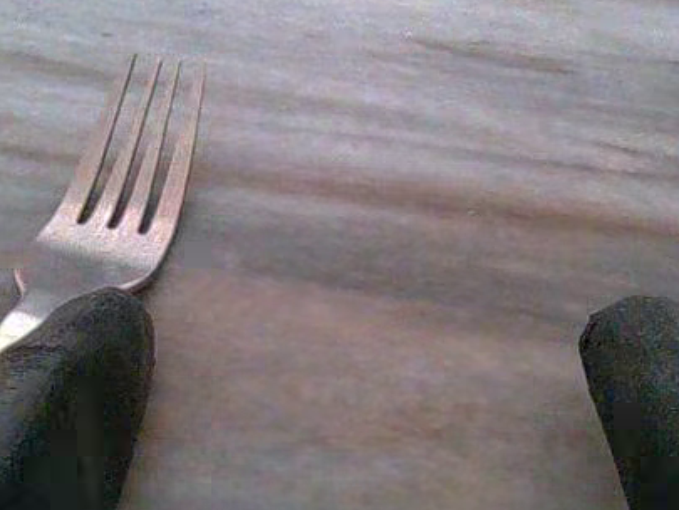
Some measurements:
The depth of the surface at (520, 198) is 15 cm.
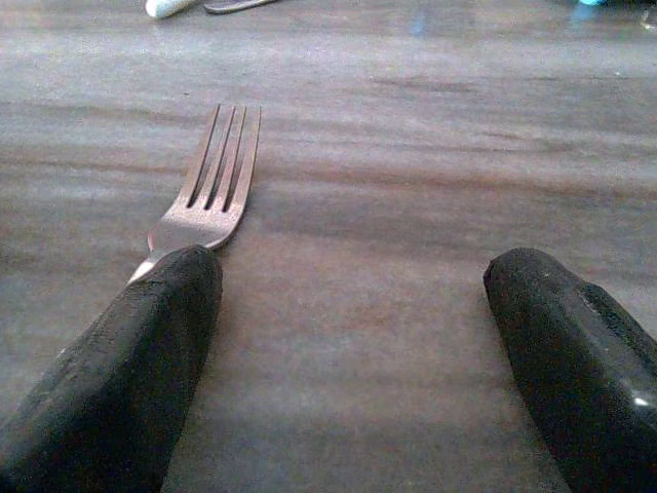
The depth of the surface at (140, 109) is 18 cm.
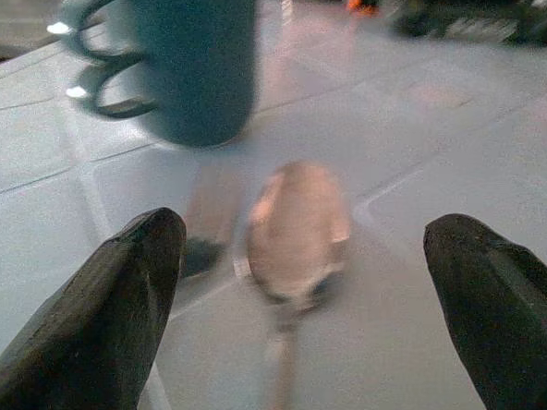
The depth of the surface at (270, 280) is 13 cm.
